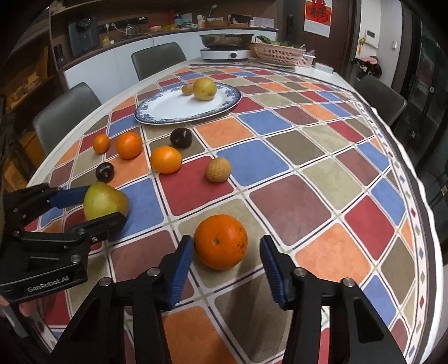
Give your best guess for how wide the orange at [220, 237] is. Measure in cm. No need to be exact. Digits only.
4
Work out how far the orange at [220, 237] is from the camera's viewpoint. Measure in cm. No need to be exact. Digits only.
11
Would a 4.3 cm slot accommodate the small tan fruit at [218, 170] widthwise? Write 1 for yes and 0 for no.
1
